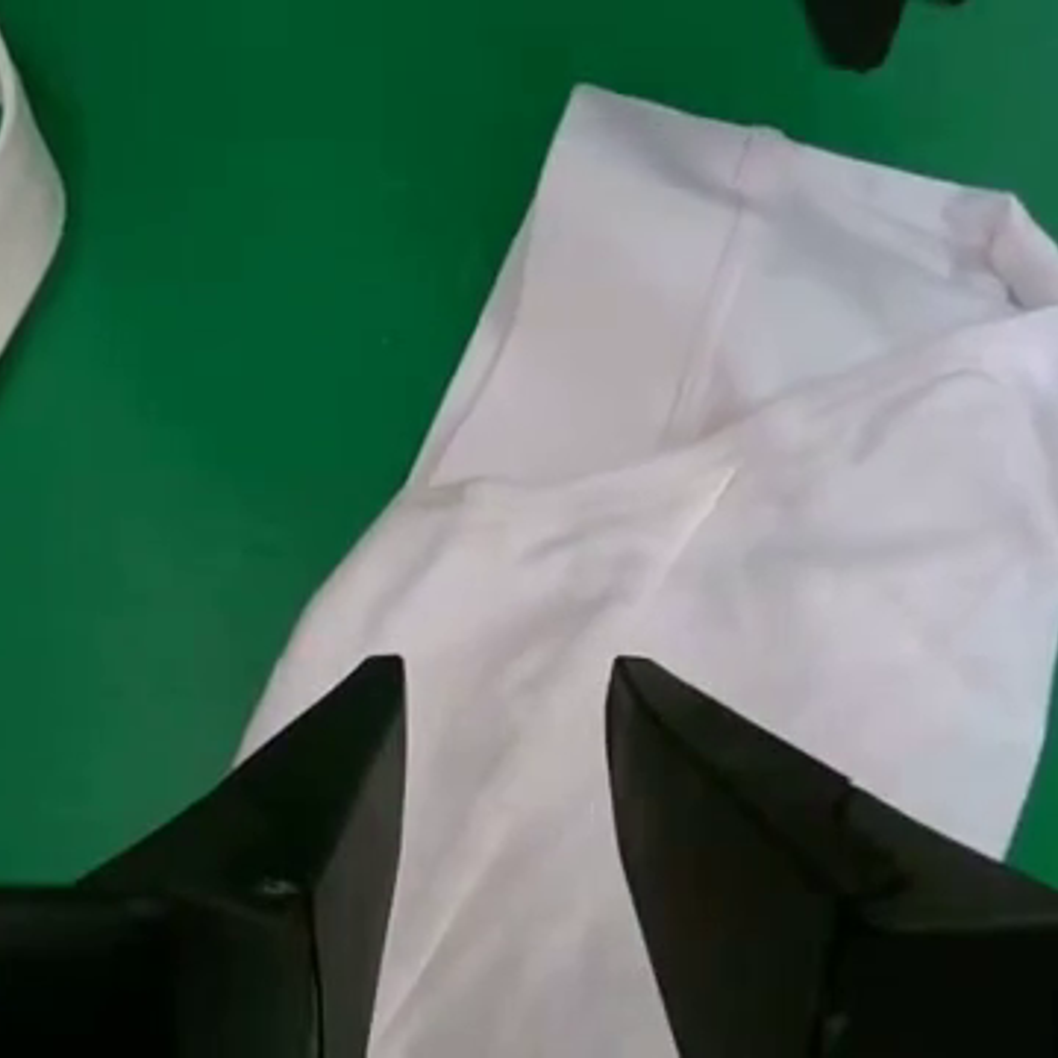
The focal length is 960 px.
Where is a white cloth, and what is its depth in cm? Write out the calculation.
Pixel: (803, 398)
Opposite edges: (407, 490), (1026, 783)
Span in pixels = √((1026 - 407)² + (783 - 490)²) = 685 px
True span ≈ 12.7 cm
Distance from the camera = focal length · true span / span in pixels = 960 · 12.7 / 685 = 17.8 cm
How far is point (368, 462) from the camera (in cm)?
20.8
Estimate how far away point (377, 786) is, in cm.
8.3
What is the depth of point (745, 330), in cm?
20.0
